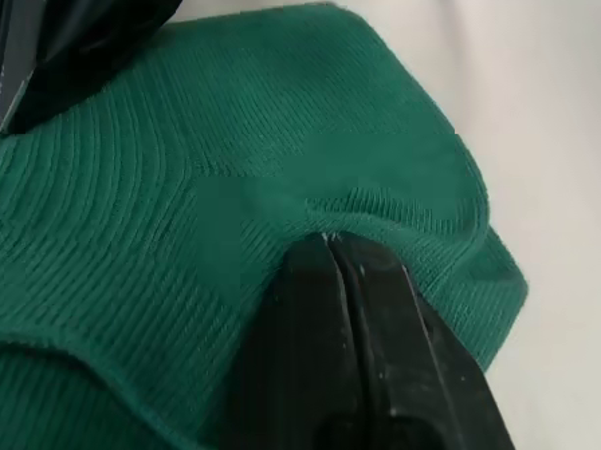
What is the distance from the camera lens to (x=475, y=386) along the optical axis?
0.206 feet

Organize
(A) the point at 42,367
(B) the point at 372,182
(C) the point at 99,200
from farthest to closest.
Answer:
(B) the point at 372,182
(C) the point at 99,200
(A) the point at 42,367

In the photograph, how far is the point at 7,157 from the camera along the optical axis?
0.089 meters

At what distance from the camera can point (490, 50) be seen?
0.480 ft

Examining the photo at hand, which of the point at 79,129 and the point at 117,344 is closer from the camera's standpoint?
the point at 117,344

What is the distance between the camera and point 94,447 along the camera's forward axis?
67 millimetres

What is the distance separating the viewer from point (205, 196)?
0.311 feet

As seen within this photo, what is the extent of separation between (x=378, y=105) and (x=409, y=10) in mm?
47

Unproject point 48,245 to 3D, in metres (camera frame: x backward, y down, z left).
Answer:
(-0.079, 0.003, 0.038)

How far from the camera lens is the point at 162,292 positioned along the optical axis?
3.12 inches

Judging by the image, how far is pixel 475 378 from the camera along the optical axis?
64 millimetres

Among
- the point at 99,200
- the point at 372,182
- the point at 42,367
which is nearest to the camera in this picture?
the point at 42,367

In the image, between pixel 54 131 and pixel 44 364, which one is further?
pixel 54 131

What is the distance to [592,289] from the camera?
0.115 m

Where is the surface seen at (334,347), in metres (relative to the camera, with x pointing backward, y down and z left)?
(-0.062, 0.014, -0.004)

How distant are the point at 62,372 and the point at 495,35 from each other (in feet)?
0.457

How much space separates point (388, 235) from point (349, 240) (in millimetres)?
13

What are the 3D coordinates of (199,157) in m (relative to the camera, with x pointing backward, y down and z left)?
(-0.100, -0.013, 0.019)

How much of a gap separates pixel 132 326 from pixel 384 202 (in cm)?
5.5

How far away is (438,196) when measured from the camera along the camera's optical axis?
0.110 m

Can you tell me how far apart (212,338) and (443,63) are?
0.102m

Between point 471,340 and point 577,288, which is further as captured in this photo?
point 577,288
